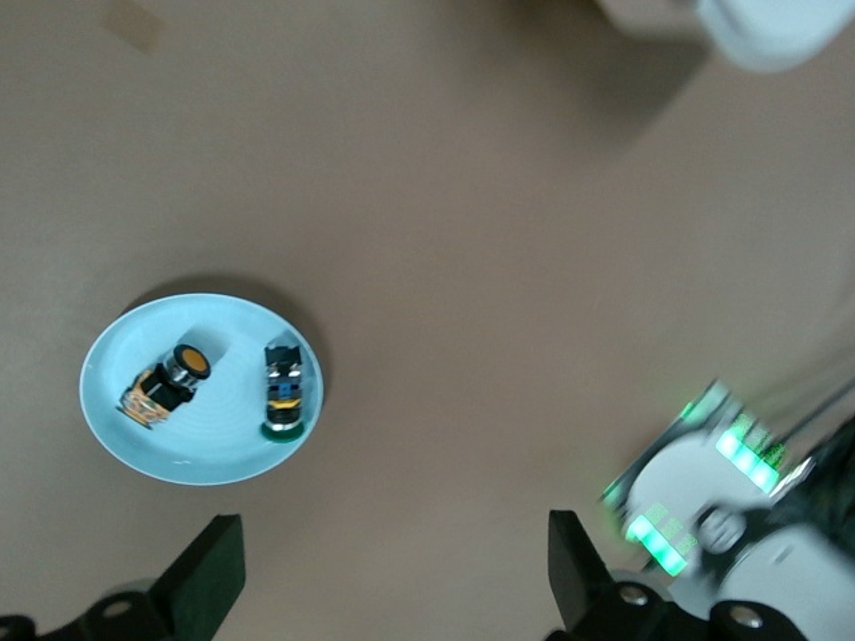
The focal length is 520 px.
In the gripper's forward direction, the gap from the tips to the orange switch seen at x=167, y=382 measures 24.1 cm.
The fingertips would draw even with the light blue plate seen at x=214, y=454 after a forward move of 30.0 cm.
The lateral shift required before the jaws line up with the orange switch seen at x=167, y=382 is 19.8 cm to the left.
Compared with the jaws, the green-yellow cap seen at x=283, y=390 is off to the left.
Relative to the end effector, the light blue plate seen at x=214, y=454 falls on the left.
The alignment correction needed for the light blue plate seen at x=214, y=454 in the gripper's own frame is 18.9 cm to the left and 8.2 cm down.
